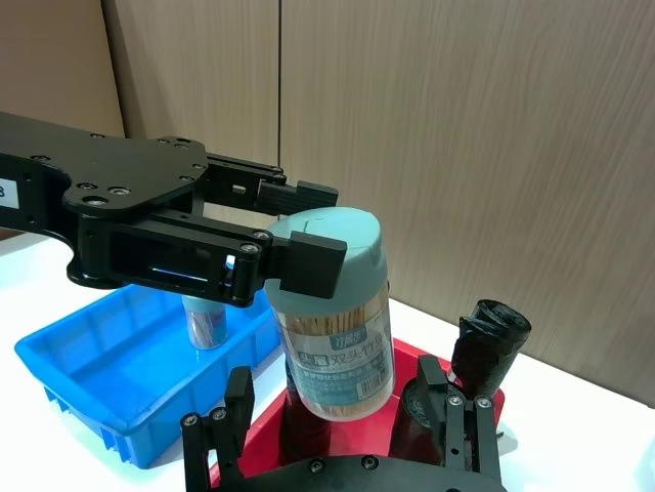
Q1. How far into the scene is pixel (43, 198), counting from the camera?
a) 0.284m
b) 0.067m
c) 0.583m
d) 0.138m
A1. d

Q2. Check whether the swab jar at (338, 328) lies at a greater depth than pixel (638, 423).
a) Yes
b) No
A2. b

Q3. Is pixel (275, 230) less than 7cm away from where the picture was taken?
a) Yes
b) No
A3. b

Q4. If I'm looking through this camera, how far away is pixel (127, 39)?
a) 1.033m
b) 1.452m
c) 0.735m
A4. c

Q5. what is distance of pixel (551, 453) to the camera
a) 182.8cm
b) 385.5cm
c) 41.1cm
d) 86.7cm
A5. c

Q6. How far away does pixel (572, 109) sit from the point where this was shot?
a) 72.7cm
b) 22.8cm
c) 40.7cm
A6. c

